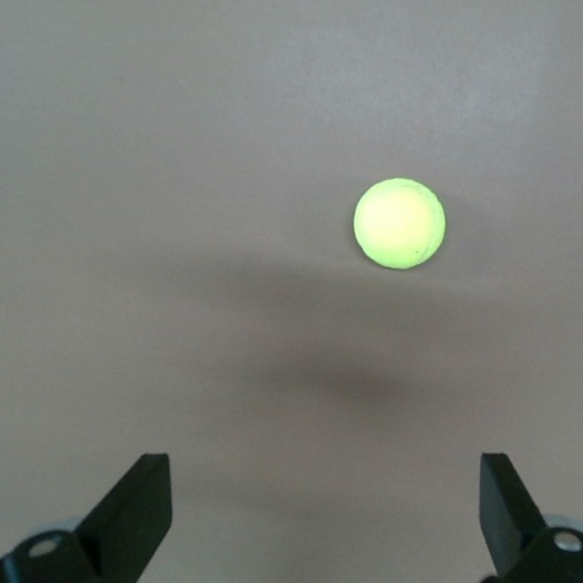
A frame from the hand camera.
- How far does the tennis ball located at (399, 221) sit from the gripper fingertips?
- Around 23.5 centimetres
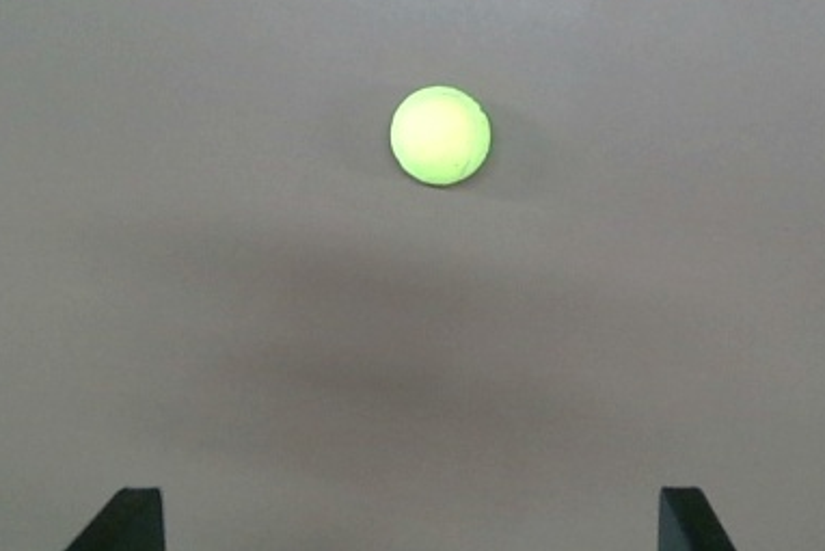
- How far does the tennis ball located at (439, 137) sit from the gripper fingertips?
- Around 39.9 centimetres
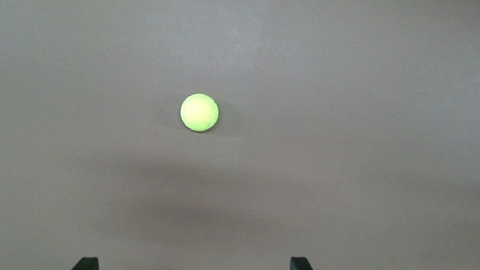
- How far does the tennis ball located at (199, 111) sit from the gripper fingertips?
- Around 40.9 centimetres
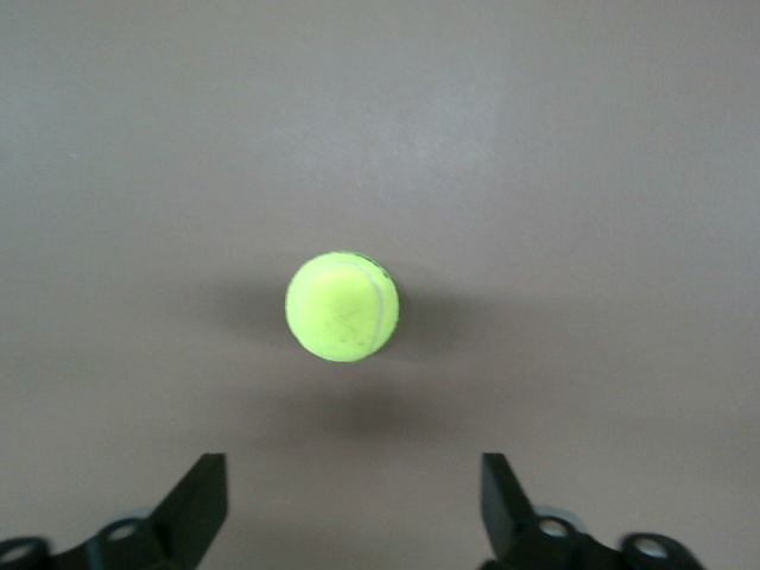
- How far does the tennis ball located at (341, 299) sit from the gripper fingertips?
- Around 11.3 centimetres
